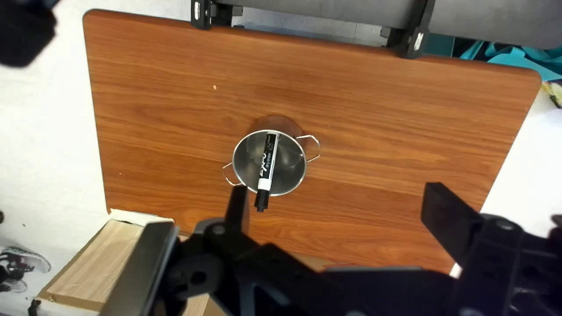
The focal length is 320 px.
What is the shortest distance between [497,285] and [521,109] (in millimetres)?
415

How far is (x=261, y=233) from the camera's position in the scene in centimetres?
54.0

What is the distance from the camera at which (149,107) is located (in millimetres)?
471

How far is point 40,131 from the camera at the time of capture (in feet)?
4.832

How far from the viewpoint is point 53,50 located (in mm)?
1293

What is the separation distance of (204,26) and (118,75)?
15.2 cm

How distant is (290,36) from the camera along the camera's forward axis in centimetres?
41.2

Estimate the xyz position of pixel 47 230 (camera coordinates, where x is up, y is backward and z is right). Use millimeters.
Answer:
(-386, -1747, -1269)

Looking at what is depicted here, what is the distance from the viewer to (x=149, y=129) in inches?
19.14

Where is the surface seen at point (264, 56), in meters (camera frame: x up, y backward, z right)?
(0.133, -0.418, -0.022)

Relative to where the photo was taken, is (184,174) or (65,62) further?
(65,62)

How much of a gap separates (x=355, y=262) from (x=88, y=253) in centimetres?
46.7

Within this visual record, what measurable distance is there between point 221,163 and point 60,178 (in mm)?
1452

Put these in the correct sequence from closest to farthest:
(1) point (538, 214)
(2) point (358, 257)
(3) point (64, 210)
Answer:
(2) point (358, 257) → (1) point (538, 214) → (3) point (64, 210)

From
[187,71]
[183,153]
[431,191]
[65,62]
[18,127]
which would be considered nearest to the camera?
[431,191]

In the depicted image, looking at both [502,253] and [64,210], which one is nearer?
[502,253]

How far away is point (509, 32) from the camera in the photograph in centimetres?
37.2

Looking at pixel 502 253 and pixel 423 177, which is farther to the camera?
pixel 423 177

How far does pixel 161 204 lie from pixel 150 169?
0.216ft

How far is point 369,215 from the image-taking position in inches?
19.47

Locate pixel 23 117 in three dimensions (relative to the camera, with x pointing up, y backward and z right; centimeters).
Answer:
(19.0, -145.8, -116.4)

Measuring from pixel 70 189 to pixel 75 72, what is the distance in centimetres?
60.5

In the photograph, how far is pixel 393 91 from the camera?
0.414 m
